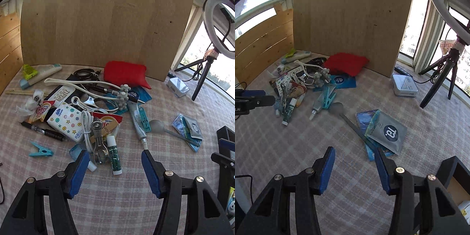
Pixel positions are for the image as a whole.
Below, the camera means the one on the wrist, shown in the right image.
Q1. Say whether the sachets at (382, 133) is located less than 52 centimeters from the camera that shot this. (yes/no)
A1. yes

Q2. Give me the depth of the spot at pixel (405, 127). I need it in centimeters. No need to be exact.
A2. 23 centimeters

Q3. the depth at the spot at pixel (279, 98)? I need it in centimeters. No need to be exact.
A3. 29 centimeters

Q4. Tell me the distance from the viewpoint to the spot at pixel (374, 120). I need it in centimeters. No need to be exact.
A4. 23 centimeters

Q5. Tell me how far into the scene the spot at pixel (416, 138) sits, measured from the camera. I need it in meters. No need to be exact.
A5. 0.22 meters

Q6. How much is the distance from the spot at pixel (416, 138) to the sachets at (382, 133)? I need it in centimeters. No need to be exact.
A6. 9 centimeters

